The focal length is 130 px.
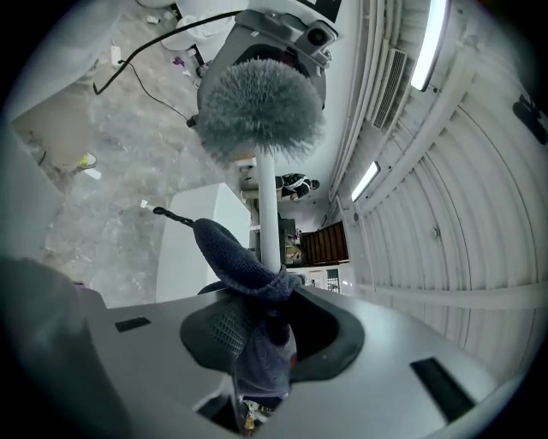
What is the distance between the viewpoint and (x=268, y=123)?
0.268 feet

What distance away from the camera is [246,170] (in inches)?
105.76

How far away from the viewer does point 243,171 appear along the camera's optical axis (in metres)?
2.638

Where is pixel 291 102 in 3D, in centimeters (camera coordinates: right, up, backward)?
(1.1, 8.3, -7.3)

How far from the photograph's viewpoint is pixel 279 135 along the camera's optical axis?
0.288 ft

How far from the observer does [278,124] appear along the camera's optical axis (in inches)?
3.25

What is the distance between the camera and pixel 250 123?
8.1 cm

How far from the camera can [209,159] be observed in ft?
4.977

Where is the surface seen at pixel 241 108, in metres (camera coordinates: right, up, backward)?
(-0.024, 0.078, -0.073)

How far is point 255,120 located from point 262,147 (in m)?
0.021

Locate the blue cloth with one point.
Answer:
(235, 257)

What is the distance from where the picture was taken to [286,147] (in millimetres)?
94

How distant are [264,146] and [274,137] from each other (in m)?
0.011

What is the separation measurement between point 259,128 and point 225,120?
26 mm
